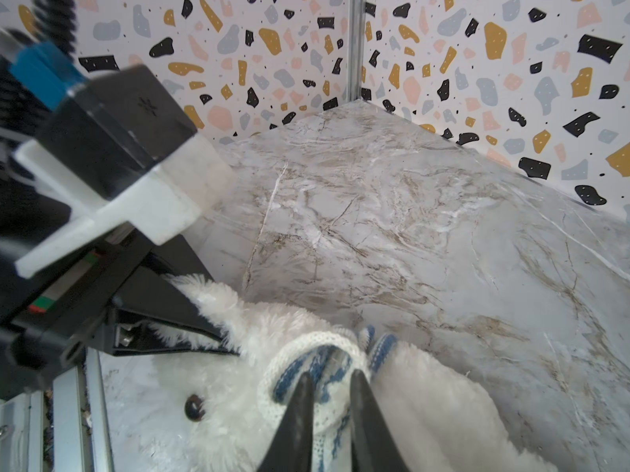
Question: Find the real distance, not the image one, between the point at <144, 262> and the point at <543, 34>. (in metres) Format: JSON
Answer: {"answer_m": 0.643}

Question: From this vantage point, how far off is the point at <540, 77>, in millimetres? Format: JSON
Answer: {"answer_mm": 446}

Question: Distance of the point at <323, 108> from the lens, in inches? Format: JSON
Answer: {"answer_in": 31.6}

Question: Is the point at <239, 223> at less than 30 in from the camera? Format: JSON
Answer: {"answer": true}

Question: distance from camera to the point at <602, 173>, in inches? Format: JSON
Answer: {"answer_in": 16.8}

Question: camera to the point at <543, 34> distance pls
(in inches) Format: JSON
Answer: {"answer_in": 16.5}

